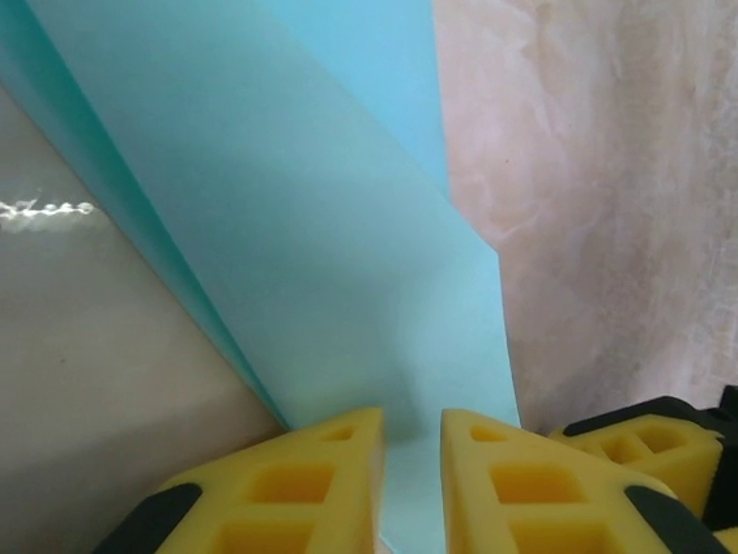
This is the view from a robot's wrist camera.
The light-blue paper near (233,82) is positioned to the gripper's left.
